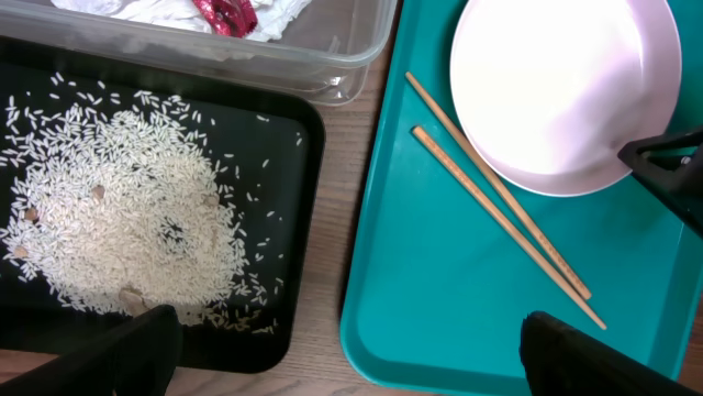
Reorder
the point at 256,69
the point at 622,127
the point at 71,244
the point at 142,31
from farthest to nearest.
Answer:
1. the point at 622,127
2. the point at 71,244
3. the point at 256,69
4. the point at 142,31

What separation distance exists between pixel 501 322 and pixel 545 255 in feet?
0.224

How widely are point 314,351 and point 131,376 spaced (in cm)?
22.9

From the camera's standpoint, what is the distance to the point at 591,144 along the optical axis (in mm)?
294

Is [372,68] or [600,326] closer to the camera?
[372,68]

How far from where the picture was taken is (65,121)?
24.6 cm

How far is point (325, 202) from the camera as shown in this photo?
0.912 ft

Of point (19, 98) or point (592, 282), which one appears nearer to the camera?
point (19, 98)

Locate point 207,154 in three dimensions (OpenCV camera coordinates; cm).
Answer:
(-10.6, -3.3, 26.0)

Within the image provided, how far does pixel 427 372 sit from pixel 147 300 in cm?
22.8

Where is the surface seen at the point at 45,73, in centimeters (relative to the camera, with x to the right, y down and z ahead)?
(-21.0, -8.6, 24.2)

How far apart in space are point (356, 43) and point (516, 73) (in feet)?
0.425

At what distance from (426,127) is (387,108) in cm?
3.7

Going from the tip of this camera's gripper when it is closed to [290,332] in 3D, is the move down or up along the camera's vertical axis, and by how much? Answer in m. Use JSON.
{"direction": "down", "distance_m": 0.066}

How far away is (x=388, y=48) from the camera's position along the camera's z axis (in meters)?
0.272

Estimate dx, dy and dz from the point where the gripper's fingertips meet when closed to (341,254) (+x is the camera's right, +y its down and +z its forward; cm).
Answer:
(-0.8, 1.0, 18.8)

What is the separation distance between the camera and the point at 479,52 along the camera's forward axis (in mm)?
276

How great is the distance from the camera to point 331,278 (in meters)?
0.284

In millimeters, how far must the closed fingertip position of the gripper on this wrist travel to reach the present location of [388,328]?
211

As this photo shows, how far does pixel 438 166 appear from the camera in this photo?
0.284 metres

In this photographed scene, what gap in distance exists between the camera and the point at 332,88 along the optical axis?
26.4cm

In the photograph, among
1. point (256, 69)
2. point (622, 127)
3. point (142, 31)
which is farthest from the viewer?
point (622, 127)

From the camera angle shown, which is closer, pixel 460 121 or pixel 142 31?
pixel 142 31

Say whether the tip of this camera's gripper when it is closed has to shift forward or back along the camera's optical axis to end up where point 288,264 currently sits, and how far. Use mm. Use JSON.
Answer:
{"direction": "forward", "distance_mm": 181}

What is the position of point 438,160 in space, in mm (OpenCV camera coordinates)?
(69, -31, 283)

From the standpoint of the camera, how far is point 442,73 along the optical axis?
27.8cm

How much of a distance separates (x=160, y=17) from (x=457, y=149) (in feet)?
0.749
